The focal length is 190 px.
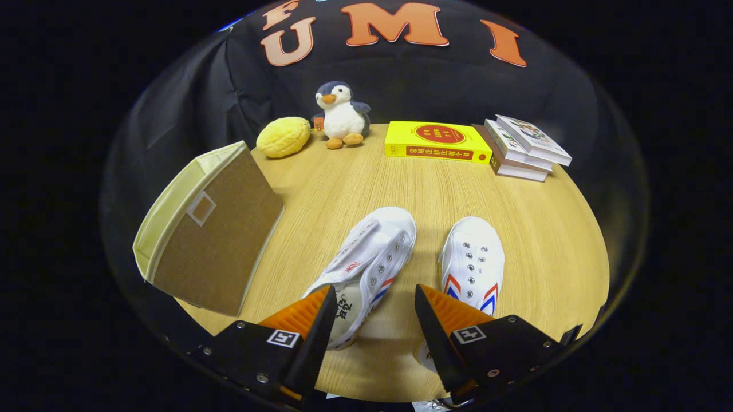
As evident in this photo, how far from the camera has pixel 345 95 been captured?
0.400 m

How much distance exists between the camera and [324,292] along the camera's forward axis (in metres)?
0.130

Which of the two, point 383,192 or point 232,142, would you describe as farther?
point 232,142

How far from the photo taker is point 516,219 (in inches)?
10.41

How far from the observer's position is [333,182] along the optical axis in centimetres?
39.0

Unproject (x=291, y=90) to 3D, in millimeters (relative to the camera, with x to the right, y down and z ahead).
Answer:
(-386, -678, 655)

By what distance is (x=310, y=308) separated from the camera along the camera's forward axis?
0.344ft

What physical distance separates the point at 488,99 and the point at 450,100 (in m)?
0.143

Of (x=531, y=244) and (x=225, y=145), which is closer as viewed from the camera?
(x=531, y=244)

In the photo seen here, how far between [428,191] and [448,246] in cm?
15.7

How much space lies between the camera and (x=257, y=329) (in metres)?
0.064

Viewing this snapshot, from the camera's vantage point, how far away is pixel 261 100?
0.717 m

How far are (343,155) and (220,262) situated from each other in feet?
1.296

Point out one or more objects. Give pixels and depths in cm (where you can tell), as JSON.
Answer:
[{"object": "white canvas shoe", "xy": [366, 264]}, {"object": "fabric storage box", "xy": [215, 240], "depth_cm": 18.6}, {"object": "yellow plush", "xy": [283, 137], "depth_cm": 44.7}, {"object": "toy penguin", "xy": [341, 116], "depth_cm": 43.6}, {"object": "yellow book", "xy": [438, 142], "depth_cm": 39.8}, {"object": "round wooden table", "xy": [532, 229], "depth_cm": 24.3}]

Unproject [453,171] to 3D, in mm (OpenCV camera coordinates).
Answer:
(178, -105, 372)

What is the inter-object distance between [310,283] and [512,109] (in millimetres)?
824

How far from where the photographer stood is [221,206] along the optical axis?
0.200 metres
